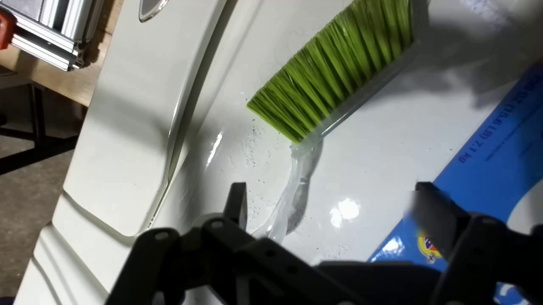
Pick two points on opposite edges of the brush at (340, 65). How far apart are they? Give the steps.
True size ≈ 4.9 cm
Edge pixels: (315, 36), (360, 88)
Apparent size = √((360 - 315)² + (88 - 36)²) = 69 px
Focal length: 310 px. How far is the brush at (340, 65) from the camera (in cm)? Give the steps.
Depth = focal length · true size / apparent size = 310 · 4.9 / 69 = 22.0 cm
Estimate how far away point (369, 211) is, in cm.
30.6
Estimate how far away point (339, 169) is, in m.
0.29
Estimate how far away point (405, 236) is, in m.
0.30
